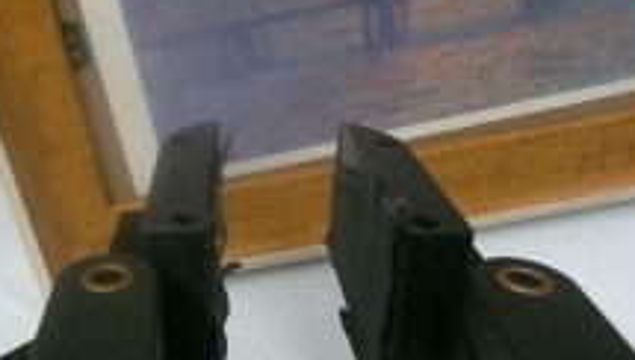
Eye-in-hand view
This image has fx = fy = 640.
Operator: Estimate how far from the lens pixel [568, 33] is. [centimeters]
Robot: 19.4 cm
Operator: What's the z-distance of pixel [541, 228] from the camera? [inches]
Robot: 8.8 in
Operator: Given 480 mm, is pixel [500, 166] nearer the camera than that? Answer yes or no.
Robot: yes
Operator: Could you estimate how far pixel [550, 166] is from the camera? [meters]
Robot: 0.217 m
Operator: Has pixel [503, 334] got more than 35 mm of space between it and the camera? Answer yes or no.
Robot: yes
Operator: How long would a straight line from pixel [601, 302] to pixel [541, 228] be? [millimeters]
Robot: 28 mm
